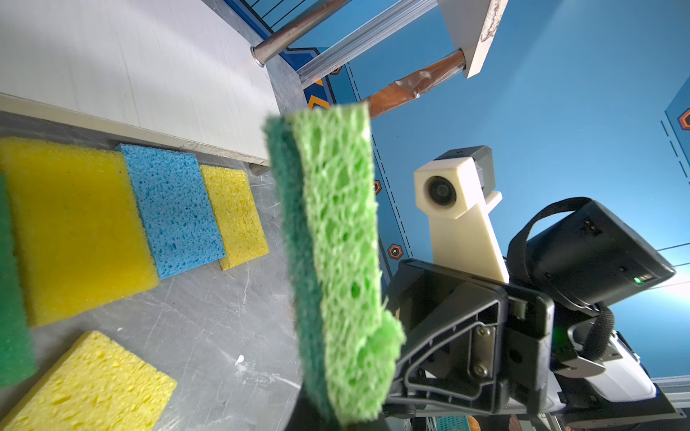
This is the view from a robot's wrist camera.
Input: Next target the metal post at [279, 41]: what gripper-frame move gets the fingertips there? Reply in plain English.
Output: Using the gripper's own axes, the move from the fingertips to the metal post at [279, 41] is 8.2 cm to the left, 14.0 cm up and 38.2 cm forward.
Input: How far from the tips of my gripper is the blue sponge at [185, 241]? Reply in plain English.
Output: The gap from the gripper tips to the blue sponge at [185, 241] is around 21.4 cm.
